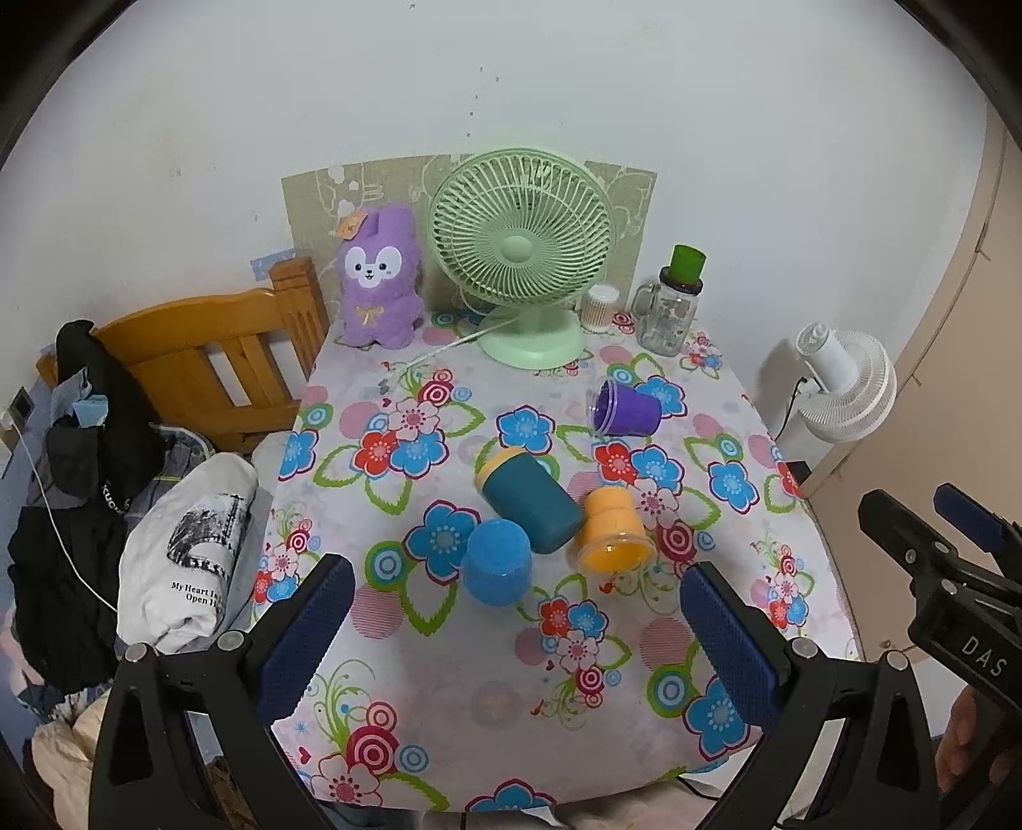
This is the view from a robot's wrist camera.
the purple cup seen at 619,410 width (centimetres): 6.3
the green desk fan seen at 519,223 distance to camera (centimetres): 36.8
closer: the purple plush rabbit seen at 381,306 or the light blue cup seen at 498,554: light blue cup
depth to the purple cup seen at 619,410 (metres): 0.460
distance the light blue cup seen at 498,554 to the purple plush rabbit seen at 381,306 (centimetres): 42.0
